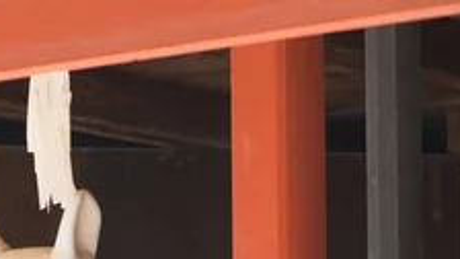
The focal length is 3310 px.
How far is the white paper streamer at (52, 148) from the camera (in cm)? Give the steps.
Edge pixels: (46, 73), (54, 205)
True span ≈ 29.2 cm
Span in the image = √((54 − 46)² + (205 − 73)²) = 132 px
Distance from the camera = focal length × true span ÷ span in the image = 3310 × 29.2 ÷ 132 = 732.2 cm
